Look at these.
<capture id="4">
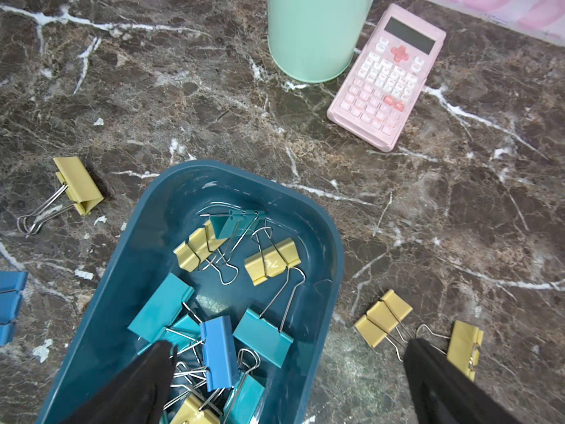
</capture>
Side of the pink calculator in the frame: right.
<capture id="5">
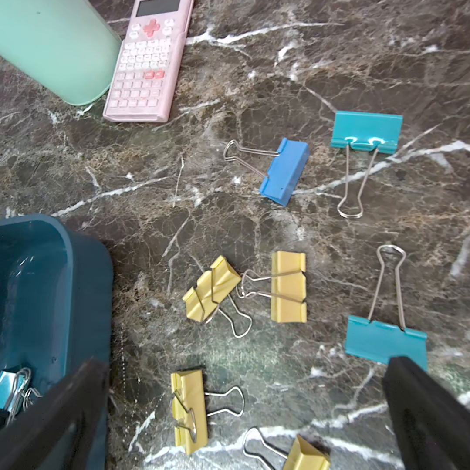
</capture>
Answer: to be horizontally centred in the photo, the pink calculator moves right.
